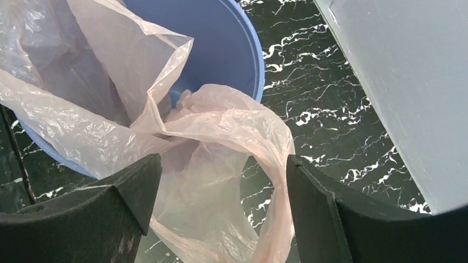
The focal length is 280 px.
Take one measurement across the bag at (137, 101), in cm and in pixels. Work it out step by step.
Actual size ≈ 12.4 cm
Endpoints: (83, 166), (191, 39)
Size in pixels = √((191 - 83)² + (166 - 39)²) = 167 px
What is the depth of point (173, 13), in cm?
36.3
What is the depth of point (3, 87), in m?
0.192
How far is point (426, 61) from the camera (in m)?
0.527
